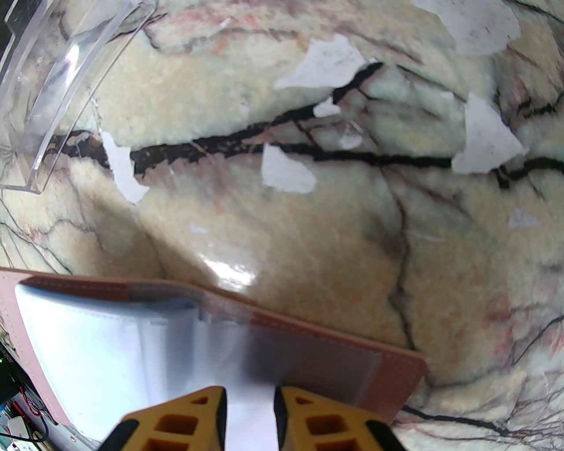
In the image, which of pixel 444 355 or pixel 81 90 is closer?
pixel 444 355

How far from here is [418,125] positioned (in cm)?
6.0

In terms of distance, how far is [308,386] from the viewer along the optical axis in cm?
8.5

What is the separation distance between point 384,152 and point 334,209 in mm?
20

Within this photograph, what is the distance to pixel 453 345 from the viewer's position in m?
0.069

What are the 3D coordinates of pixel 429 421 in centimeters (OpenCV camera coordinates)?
(6.7, 7.4, 7.7)

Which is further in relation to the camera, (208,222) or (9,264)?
(9,264)

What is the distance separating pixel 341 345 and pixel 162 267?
6.3 cm

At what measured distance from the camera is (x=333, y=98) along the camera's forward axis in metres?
0.066

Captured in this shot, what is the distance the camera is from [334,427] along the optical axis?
0.214ft

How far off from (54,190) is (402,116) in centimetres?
13.8

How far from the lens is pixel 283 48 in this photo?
0.217 feet

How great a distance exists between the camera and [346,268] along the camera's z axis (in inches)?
2.99

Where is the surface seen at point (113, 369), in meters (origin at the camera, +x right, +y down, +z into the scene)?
(-0.049, 0.049, 0.084)

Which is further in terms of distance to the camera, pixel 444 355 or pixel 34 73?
pixel 34 73

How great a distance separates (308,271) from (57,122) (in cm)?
12.0

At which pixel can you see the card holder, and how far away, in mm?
[352,348], 77 mm

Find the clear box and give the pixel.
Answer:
(44, 88)

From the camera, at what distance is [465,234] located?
0.062 m
